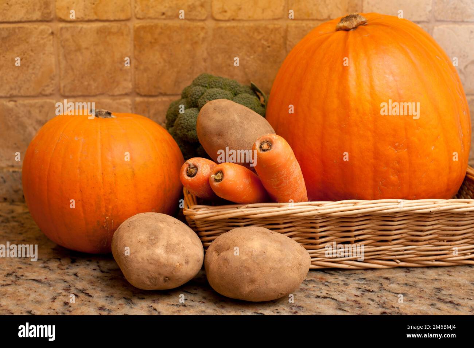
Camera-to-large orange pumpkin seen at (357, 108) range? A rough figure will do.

774 mm

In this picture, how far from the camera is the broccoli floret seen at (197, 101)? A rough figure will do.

916 mm

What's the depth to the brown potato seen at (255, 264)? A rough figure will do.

677 mm

